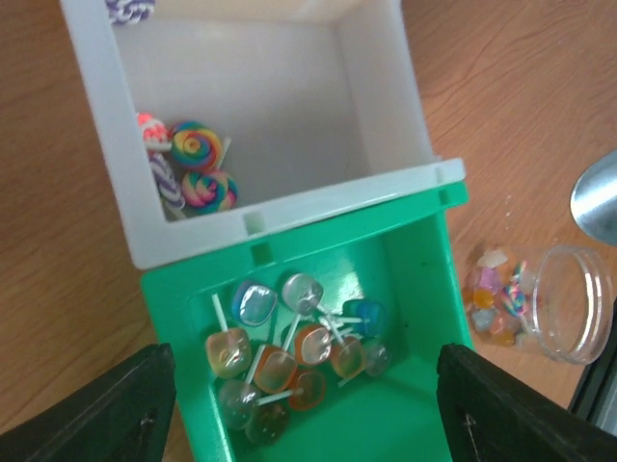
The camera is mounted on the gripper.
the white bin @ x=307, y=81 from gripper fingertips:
178 mm
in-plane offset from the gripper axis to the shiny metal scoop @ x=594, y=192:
right 121 mm and up 21 mm
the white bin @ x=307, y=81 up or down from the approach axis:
up
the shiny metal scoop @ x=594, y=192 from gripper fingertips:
145 mm
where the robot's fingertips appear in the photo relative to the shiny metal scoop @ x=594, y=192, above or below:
below
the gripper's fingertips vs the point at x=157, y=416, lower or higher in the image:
higher
